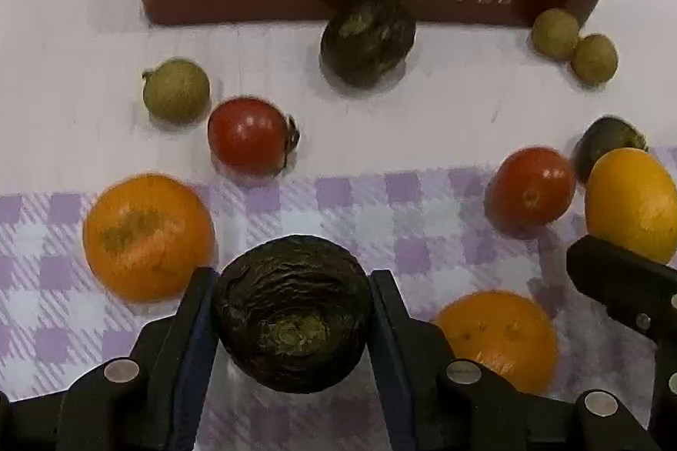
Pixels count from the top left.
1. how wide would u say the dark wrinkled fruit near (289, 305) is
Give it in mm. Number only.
37
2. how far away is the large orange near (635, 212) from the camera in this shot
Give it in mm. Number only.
110
